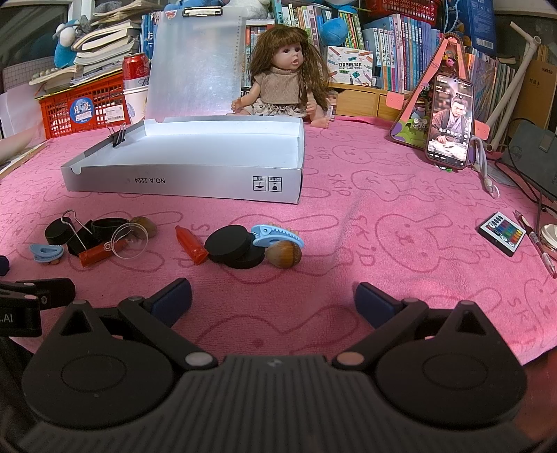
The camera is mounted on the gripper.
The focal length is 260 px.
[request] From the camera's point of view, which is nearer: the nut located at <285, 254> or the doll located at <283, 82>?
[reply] the nut
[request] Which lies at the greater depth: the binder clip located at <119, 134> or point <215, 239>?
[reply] The binder clip located at <119, 134> is the more distant one.
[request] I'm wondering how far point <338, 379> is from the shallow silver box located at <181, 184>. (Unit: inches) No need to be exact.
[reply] Close to 9 in.
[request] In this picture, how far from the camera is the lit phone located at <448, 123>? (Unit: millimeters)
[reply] About 348 mm from the camera.
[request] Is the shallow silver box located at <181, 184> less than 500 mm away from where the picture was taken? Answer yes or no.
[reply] Yes.
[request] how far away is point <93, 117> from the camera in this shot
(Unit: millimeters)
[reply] 565 mm, roughly.
